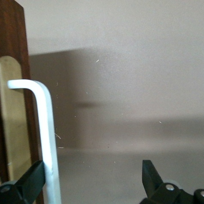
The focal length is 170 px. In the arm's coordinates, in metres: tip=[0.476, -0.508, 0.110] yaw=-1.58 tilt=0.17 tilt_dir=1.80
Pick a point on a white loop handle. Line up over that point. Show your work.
White loop handle: at (46, 127)
Where the gripper would land: (110, 130)
Offset right in the picture ≈ -0.035 m
Offset up in the picture ≈ 0.046 m
Picture right, in the arm's axes = (cos(yaw), sin(yaw)) = (cos(-1.58), sin(-1.58)) = (-0.009, -1.000)
Picture up, in the arm's axes = (-sin(yaw), cos(yaw)) = (1.000, -0.009)
Move = offset right * picture right + offset up * picture up = -0.035 * (-0.009, -1.000) + 0.046 * (1.000, -0.009) = (0.046, 0.035) m
New position = tip + move = (0.476, -0.508) + (0.046, 0.035) = (0.522, -0.473) m
Distance to move = sqrt(0.046^2 + 0.035^2) = 0.058 m
Lined up already (within 0.02 m)? 0.058 >= 0.02, so no
